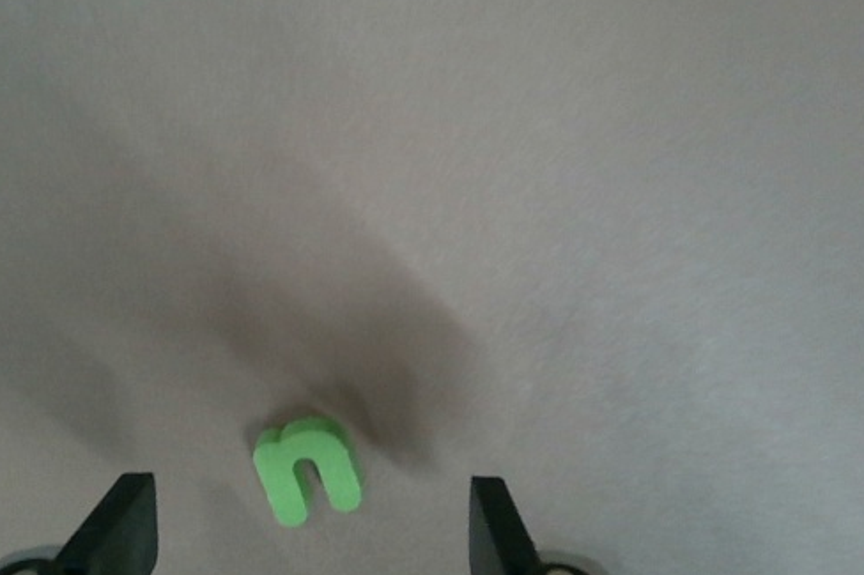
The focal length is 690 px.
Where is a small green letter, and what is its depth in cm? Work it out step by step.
Location: (316, 437)
Edges: (263, 484), (352, 456)
Apparent size = √((352 - 263)² + (484 - 456)²) = 93 px
True size ≈ 2.4 cm
Distance = focal length × true size / apparent size = 690 × 2.4 / 93 = 17.8 cm
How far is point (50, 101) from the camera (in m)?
0.159
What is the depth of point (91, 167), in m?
0.162
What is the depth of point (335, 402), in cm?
17.4
